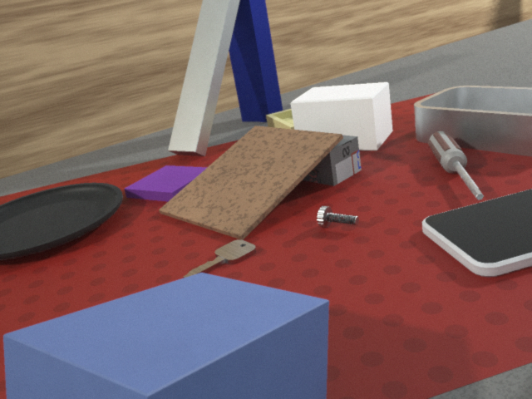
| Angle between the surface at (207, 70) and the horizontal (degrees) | 53 |
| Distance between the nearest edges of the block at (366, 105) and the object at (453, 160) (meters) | 0.05 |
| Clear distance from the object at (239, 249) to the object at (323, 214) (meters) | 0.05 |
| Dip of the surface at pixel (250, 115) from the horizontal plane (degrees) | 90 |
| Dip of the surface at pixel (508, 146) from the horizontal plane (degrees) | 90 |
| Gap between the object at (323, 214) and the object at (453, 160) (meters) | 0.08 |
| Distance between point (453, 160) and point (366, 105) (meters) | 0.10 |
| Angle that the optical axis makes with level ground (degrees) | 22 |
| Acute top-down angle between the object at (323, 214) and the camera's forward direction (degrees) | 52 |
